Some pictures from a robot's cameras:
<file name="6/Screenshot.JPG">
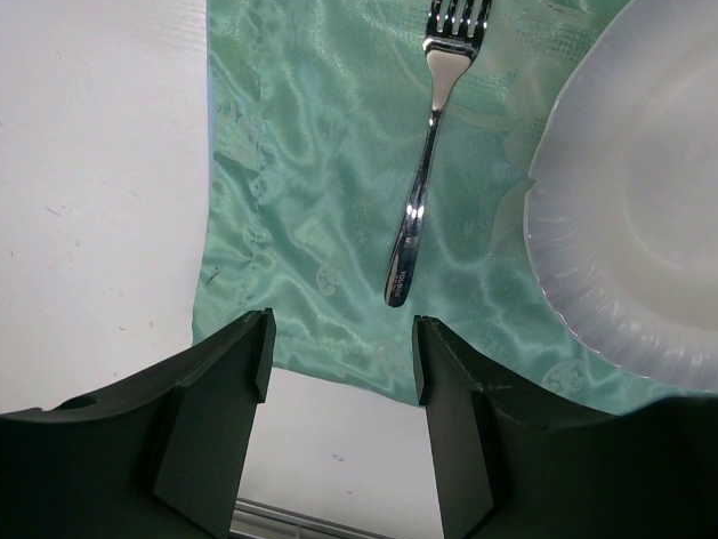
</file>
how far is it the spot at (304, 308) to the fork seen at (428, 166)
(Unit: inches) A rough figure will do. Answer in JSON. {"result_in": 5}
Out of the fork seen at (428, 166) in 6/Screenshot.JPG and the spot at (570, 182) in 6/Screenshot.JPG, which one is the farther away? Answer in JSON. {"result": "fork seen at (428, 166) in 6/Screenshot.JPG"}
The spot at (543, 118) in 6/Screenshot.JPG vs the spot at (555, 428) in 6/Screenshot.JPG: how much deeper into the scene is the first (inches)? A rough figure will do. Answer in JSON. {"result_in": 6}
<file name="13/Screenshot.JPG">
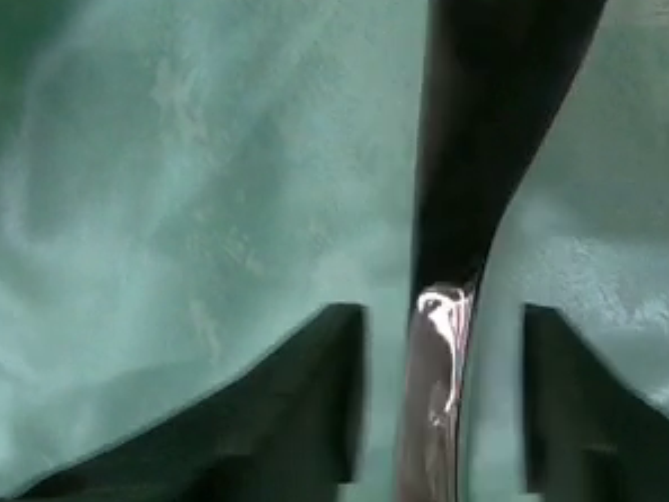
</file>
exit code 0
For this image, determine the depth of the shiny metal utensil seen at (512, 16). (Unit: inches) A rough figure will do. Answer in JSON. {"result_in": 5}
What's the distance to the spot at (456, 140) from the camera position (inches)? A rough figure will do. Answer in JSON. {"result_in": 5}
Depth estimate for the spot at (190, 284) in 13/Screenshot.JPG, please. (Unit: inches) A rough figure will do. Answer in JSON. {"result_in": 7}
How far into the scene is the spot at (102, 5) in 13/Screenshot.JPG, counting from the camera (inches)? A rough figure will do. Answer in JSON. {"result_in": 6}
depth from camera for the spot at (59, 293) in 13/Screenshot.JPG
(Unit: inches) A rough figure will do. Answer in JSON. {"result_in": 7}
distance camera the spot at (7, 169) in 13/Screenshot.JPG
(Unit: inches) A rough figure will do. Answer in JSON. {"result_in": 7}
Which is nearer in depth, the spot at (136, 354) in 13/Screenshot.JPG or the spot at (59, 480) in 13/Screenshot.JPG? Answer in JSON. {"result": "spot at (59, 480) in 13/Screenshot.JPG"}
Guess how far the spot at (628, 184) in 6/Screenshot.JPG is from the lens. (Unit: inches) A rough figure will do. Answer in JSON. {"result_in": 8}
